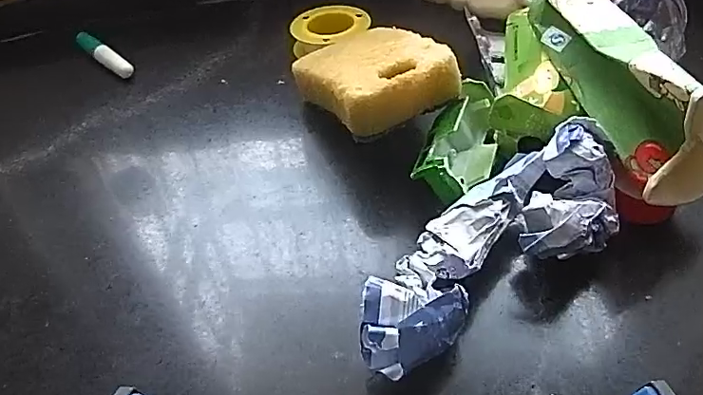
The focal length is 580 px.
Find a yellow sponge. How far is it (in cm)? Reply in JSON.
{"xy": [375, 76], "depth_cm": 28.7}
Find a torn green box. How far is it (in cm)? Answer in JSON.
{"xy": [461, 152], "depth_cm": 29.4}
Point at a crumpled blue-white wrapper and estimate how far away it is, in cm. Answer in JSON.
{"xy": [484, 237], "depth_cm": 24.7}
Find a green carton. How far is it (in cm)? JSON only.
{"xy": [613, 76], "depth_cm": 27.2}
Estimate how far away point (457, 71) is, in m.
0.30
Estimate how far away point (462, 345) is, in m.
0.24
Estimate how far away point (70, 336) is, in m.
0.25
